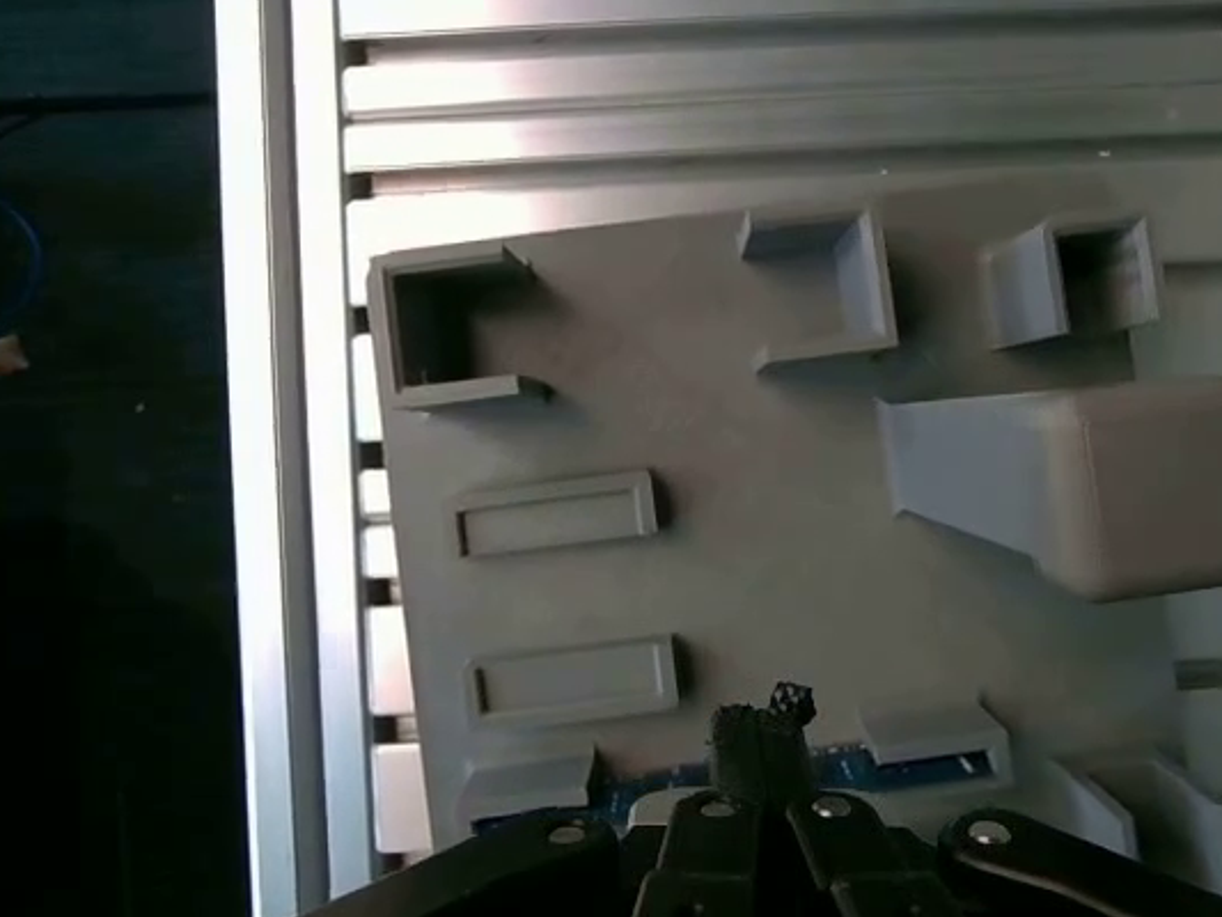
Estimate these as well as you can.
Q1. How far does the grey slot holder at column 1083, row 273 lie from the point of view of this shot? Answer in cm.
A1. About 25.0 centimeters.

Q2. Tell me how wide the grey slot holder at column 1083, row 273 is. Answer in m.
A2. About 0.045 meters.

